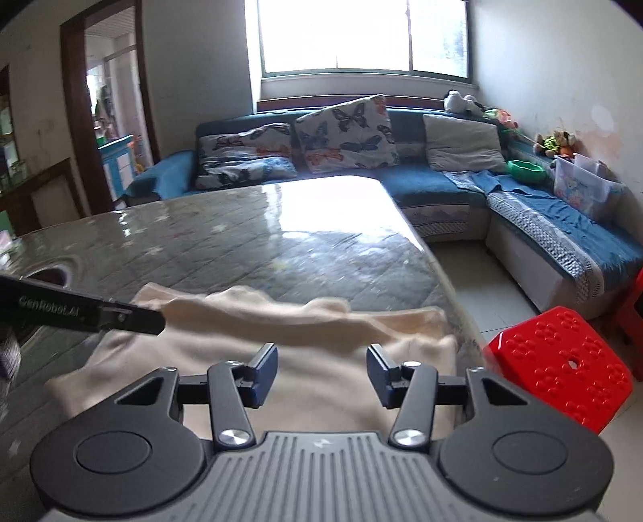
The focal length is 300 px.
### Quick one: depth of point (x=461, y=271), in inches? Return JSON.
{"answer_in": 53.7}

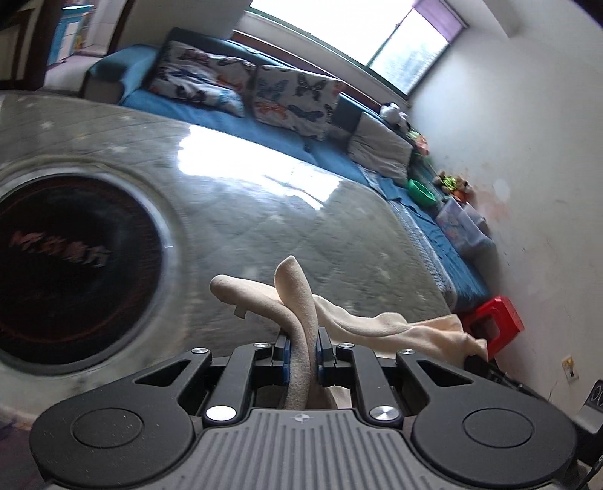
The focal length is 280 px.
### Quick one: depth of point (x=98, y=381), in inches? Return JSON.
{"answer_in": 5.6}

